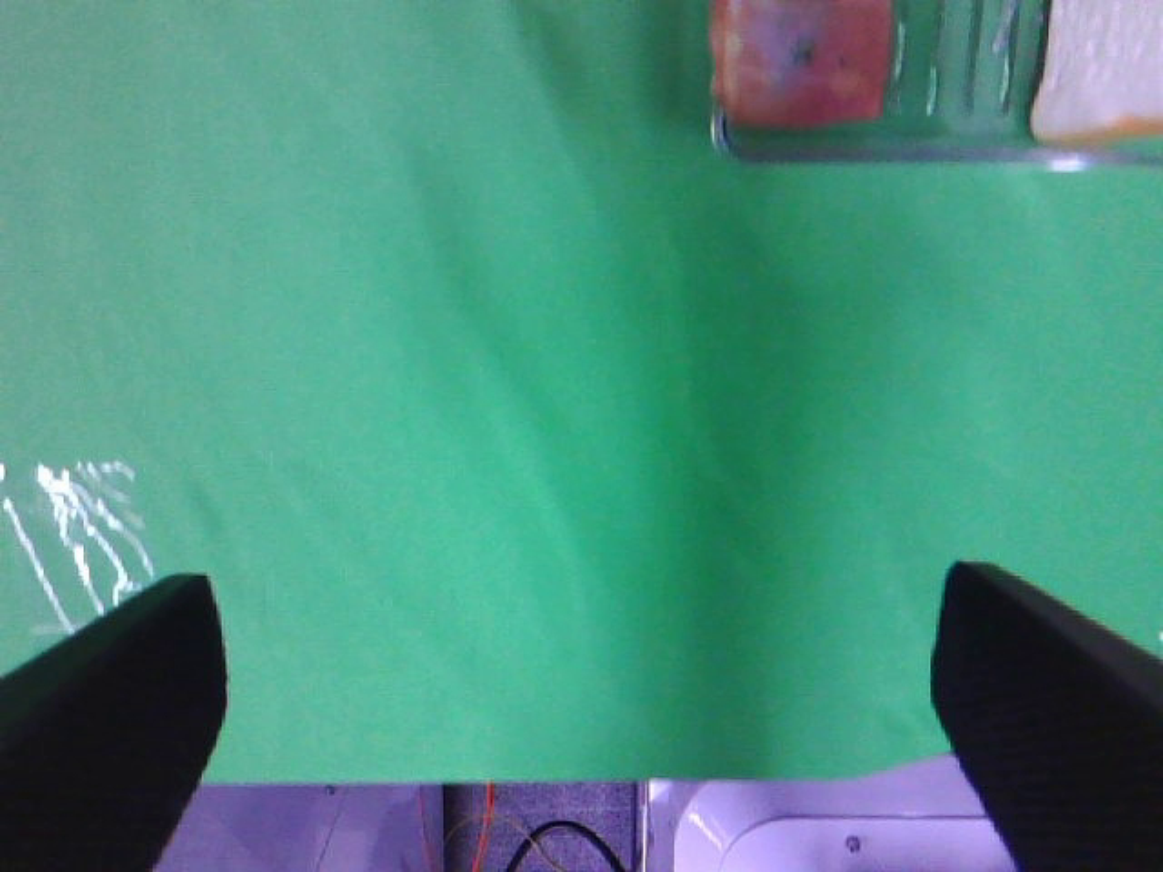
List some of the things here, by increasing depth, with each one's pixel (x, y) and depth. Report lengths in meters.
- red block: [785, 64], 0.271 m
- clear plastic tray: [965, 75], 0.274 m

